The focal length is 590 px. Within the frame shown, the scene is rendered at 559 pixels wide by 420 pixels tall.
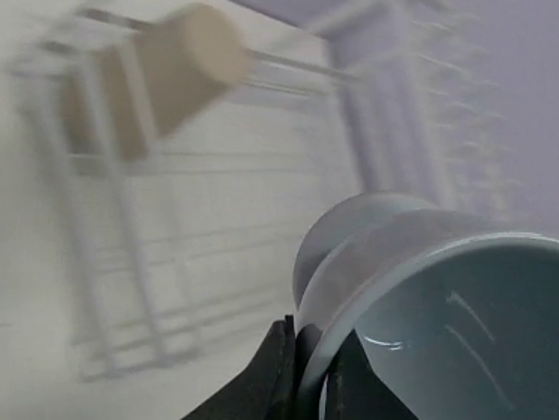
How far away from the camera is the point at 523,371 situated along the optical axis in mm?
157

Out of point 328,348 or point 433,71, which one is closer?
point 328,348

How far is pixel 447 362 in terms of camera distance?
0.18m

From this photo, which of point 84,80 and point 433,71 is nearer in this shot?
point 84,80

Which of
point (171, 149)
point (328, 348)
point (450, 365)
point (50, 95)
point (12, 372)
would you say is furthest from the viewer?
point (171, 149)

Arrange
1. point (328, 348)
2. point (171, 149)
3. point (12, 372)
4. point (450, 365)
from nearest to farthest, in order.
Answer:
point (328, 348) → point (450, 365) → point (12, 372) → point (171, 149)

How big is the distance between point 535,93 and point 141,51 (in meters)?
0.57

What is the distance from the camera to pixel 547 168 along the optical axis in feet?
2.51

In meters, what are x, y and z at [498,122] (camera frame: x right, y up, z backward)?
(0.306, 0.123, -0.807)

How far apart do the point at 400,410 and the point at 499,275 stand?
0.09 meters

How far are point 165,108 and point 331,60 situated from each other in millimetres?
555

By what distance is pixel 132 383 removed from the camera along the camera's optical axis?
499 mm

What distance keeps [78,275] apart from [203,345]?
141 mm

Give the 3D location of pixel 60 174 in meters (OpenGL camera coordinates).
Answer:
(-0.179, 0.028, -0.508)

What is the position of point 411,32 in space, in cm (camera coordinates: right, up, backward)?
(11.9, 15.9, -53.3)

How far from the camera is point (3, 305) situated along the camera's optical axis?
0.44 meters

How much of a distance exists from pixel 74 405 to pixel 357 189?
0.54 metres

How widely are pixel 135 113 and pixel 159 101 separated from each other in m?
0.02

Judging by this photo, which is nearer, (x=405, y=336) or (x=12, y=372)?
(x=405, y=336)

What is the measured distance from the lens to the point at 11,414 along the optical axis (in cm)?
41.9

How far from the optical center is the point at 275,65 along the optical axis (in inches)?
30.60

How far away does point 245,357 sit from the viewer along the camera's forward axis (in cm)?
60.7

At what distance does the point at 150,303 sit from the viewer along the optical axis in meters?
0.54
